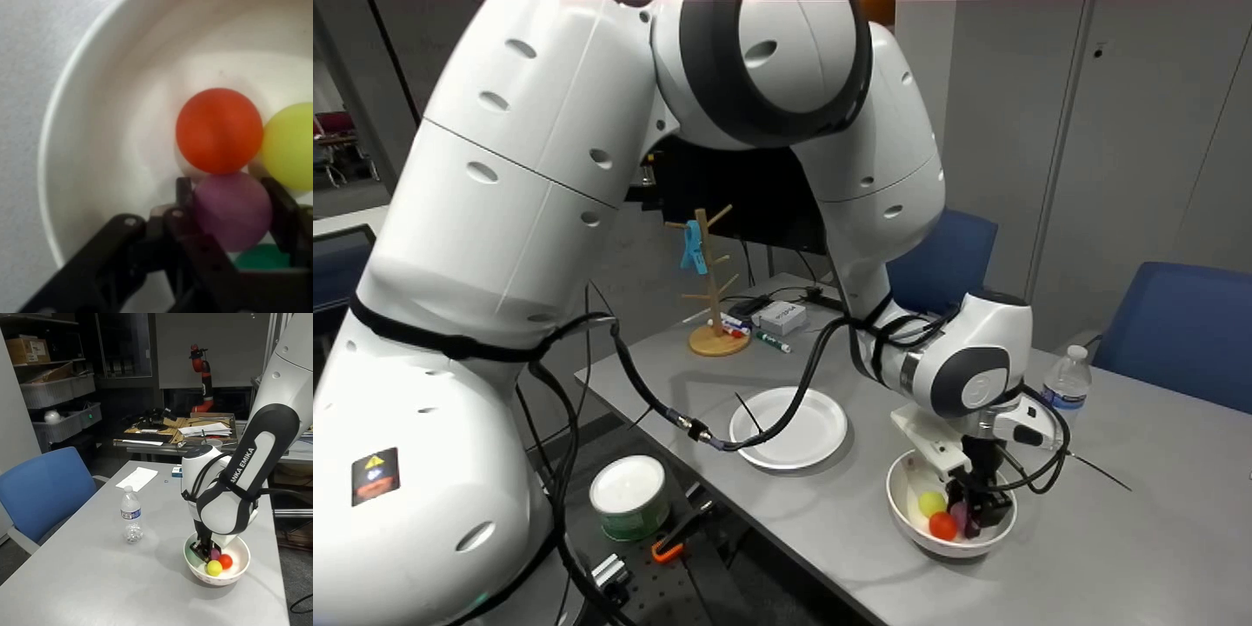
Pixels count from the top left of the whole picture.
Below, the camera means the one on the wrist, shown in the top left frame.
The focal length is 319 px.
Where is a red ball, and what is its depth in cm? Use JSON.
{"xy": [219, 131], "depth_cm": 13.8}
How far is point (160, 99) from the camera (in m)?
0.16
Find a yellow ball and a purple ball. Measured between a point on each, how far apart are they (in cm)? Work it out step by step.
Yellow ball: pixel (310, 146), depth ≈ 13.3 cm
Purple ball: pixel (234, 213), depth ≈ 13.7 cm
Difference across the image ≈ 4.2 cm
Depth difference = 13.7 - 13.3 = 0.4 cm
Total distance = √(difference across the image² + depth difference²) = √(4.2² + 0.4²) = 4.2 cm
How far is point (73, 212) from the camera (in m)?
0.14
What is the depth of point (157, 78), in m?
0.15
